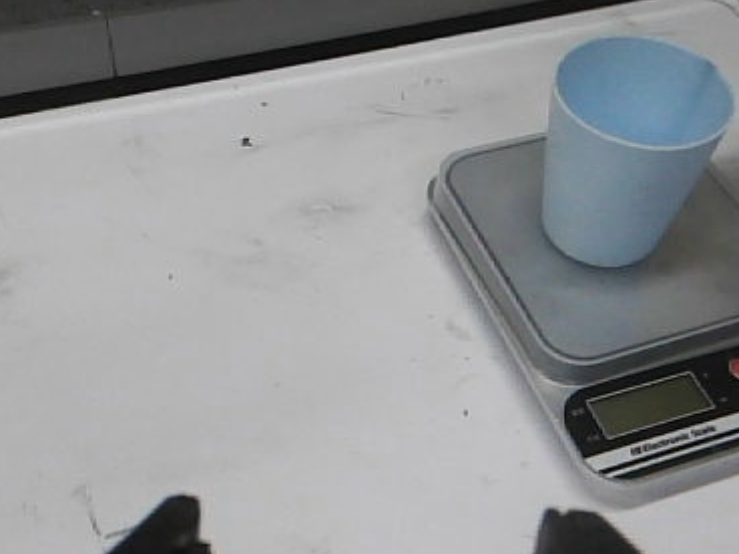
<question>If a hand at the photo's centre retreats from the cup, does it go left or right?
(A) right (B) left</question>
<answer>(B) left</answer>
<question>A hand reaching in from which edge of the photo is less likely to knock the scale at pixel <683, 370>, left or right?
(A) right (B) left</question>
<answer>(B) left</answer>
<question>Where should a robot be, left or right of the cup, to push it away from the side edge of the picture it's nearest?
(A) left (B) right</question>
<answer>(B) right</answer>
